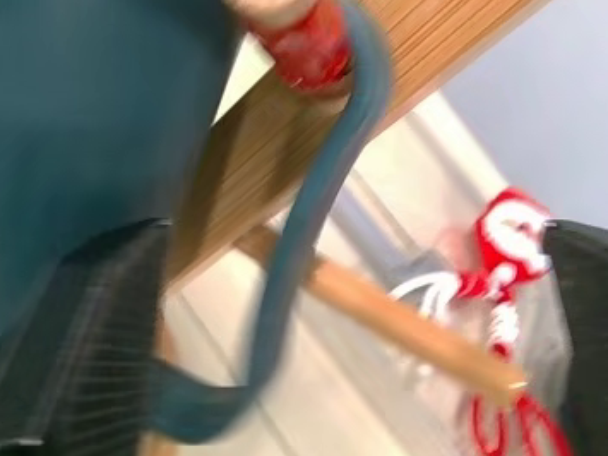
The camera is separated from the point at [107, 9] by 9 centimetres.
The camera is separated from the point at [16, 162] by 9 centimetres.
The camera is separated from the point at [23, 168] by 9 centimetres.
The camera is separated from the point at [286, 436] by 29 centimetres.
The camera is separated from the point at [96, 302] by 7 centimetres.
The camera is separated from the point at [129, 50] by 9 centimetres.
